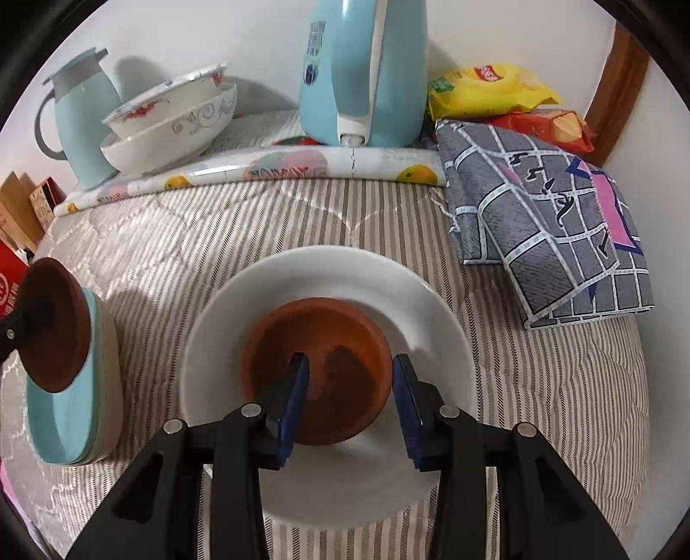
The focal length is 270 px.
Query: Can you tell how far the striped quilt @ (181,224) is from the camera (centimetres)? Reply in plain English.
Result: From the viewpoint of this photo, the striped quilt @ (181,224) is 20.9 cm away.
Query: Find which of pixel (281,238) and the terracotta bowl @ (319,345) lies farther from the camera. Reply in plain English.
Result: Of pixel (281,238) and the terracotta bowl @ (319,345), the one sitting further away is pixel (281,238).
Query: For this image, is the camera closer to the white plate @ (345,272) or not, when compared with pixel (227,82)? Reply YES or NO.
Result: YES.
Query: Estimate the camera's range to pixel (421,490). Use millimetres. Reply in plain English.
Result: Pixel (421,490) sits 75 mm from the camera.
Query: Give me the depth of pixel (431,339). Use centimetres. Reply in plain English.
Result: Seen from the camera, pixel (431,339) lies at a depth of 11.4 cm.
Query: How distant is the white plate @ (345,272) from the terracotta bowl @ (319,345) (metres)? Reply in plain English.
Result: In the real scene, the terracotta bowl @ (319,345) and the white plate @ (345,272) are separated by 0.037 m, point to point.
